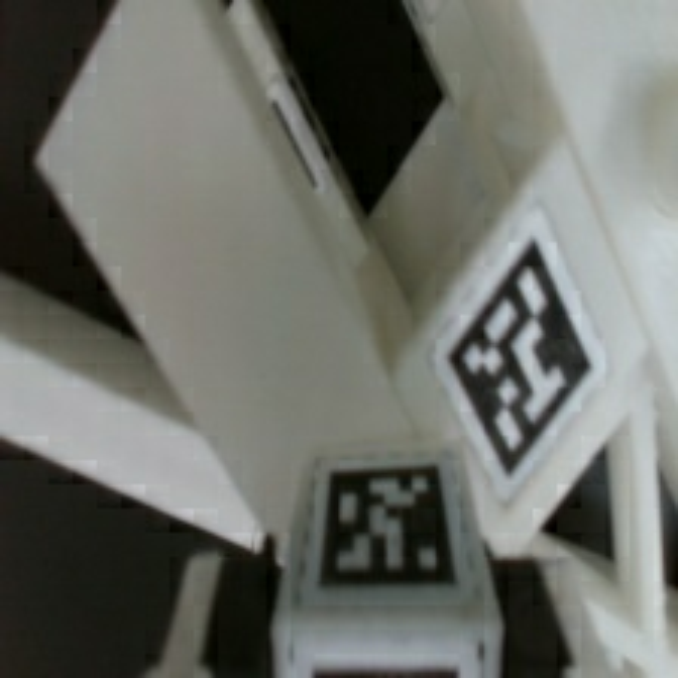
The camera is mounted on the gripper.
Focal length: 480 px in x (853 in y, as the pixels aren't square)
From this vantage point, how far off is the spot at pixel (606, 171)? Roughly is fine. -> 3 in.
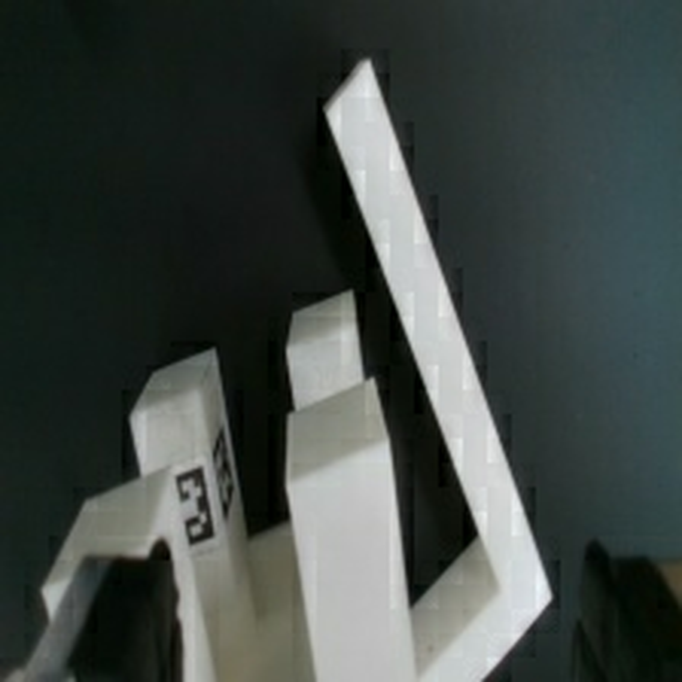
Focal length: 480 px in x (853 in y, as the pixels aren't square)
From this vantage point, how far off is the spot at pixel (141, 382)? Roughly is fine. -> 9 in.
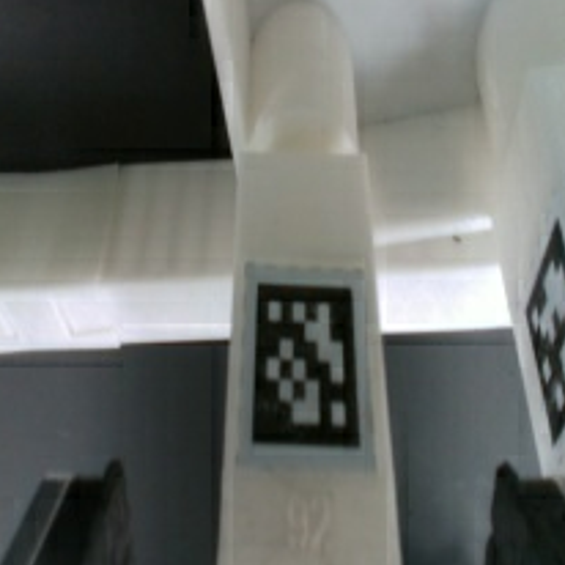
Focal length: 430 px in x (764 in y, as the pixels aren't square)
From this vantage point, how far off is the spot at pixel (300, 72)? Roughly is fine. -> 4 in.
